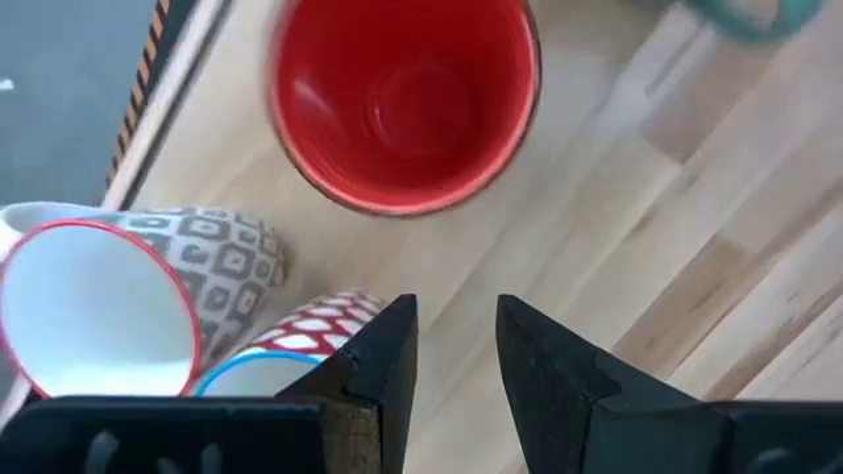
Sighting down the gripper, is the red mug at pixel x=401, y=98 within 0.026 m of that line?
Nope.
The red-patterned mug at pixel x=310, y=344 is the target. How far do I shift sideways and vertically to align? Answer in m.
0.054 to the left, 0.037 down
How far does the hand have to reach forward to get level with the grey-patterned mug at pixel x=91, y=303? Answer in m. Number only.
0.051
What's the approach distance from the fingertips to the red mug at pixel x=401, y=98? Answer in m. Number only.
0.148
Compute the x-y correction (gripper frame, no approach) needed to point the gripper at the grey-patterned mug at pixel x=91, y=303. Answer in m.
0.141 to the left, 0.024 down
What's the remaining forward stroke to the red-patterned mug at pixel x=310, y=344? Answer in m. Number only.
0.042
